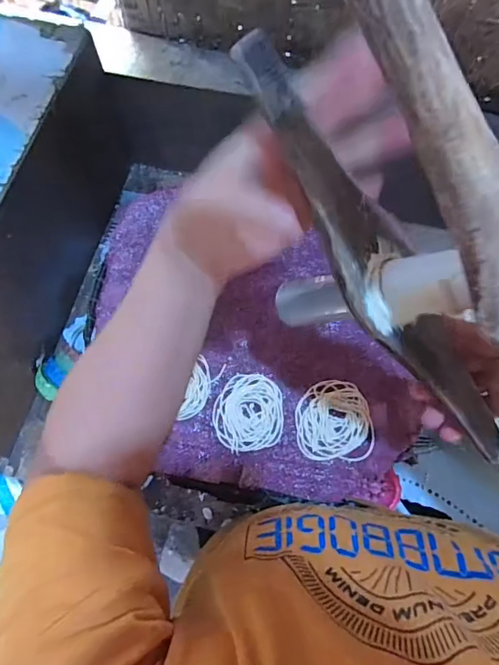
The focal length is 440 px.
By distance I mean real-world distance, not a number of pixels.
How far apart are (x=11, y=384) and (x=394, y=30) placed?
1.817 ft

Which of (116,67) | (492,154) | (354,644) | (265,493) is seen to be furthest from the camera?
(116,67)

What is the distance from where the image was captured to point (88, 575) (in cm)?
22.6

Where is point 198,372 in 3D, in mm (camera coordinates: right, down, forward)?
(-50, 40, 434)

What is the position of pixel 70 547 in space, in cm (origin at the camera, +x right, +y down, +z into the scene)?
(-9.5, 11.4, 23.4)

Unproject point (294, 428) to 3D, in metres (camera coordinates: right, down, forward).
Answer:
(0.043, 0.091, 0.420)

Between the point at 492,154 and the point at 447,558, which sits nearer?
the point at 492,154

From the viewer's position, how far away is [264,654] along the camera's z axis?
0.688 feet

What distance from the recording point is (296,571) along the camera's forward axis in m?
0.27

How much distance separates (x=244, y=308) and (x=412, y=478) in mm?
348

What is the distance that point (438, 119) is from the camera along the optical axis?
15.9 centimetres

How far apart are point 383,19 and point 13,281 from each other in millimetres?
490

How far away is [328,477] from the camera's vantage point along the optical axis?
15.63 inches

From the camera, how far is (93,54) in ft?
1.91

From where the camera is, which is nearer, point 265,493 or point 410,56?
point 410,56

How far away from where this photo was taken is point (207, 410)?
423 mm

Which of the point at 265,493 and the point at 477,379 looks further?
the point at 265,493

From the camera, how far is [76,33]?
1.855 ft

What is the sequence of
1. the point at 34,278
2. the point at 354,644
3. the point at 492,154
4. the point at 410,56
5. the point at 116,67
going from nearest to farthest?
the point at 410,56 → the point at 492,154 → the point at 354,644 → the point at 34,278 → the point at 116,67

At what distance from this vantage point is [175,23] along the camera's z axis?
29.12 inches

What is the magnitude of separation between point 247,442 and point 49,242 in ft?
1.24

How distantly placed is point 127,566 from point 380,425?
0.27 meters

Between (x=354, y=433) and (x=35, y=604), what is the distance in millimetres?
285
